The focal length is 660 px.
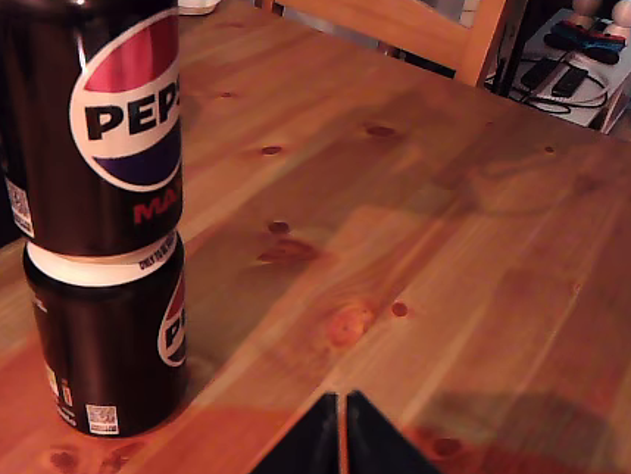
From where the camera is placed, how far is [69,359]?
0.282 m

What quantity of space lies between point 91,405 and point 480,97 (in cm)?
51.7

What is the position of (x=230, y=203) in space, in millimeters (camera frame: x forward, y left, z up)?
(491, 63, 24)

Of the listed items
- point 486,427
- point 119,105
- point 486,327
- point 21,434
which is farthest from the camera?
point 486,327

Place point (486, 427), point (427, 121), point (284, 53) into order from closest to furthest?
point (486, 427)
point (427, 121)
point (284, 53)

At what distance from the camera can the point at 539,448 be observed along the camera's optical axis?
34.8 cm

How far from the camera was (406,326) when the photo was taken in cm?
41.0

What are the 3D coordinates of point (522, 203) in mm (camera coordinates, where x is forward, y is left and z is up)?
(535, -166, 26)

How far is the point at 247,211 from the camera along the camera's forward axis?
48.6cm

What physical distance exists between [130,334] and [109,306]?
0.061ft

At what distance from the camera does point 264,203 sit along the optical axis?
49.6cm

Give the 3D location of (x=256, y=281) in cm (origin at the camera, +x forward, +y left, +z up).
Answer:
(42.7, 3.8, -2.9)

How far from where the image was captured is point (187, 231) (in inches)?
18.05

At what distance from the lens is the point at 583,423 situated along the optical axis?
36.5 cm

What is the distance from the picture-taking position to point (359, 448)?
10.6 cm

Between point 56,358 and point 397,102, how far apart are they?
45.6 cm

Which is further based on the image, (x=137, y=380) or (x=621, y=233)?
(x=621, y=233)

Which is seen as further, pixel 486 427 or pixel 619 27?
pixel 619 27

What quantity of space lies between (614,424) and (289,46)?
0.517m

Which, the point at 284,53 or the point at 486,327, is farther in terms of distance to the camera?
the point at 284,53

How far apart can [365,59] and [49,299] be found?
1.762 feet

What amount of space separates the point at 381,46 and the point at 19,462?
68.8 centimetres

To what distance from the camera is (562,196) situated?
55.2cm
